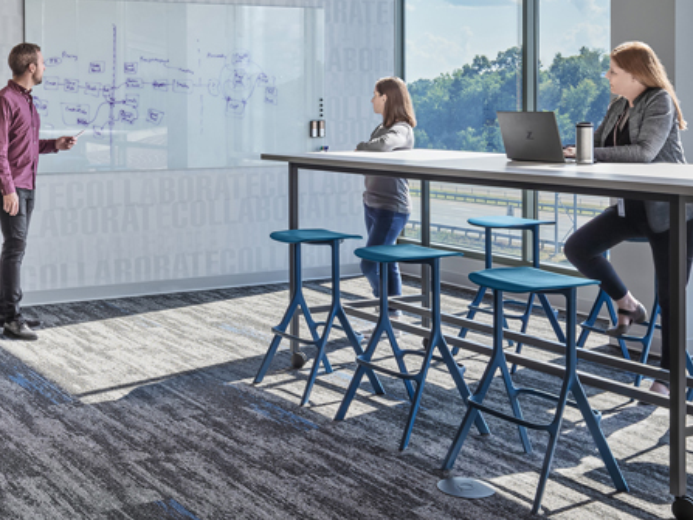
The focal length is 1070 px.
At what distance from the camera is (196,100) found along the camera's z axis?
7.10 metres

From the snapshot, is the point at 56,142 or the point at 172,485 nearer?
the point at 172,485

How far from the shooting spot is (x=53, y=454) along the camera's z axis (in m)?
3.74

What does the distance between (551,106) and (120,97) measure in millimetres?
2743

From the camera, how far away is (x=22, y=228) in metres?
5.54

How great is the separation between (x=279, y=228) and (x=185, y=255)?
0.80 metres

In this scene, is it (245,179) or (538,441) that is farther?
(245,179)

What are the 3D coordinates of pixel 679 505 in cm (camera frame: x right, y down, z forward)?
(96, 72, 332)

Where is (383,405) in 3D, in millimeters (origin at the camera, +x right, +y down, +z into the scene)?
(145, 601, 4499)

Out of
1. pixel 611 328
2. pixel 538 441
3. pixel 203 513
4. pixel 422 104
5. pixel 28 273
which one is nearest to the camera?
pixel 203 513

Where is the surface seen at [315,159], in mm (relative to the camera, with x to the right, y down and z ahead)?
(-146, -461, 4883)

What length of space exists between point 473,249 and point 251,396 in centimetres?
324

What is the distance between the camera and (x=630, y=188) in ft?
11.0

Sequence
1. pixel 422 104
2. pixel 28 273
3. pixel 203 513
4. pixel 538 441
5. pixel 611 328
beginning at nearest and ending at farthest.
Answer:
pixel 203 513 → pixel 538 441 → pixel 611 328 → pixel 28 273 → pixel 422 104

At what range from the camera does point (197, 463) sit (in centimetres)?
369

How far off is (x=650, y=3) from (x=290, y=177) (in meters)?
2.07

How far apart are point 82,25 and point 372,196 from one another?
2.27 m

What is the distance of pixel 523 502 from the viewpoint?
3452 mm

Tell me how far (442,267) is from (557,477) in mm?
3941

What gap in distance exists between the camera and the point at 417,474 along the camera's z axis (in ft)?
12.0

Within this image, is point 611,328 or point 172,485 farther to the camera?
point 611,328

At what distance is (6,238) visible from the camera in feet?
18.2

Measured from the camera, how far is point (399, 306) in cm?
487
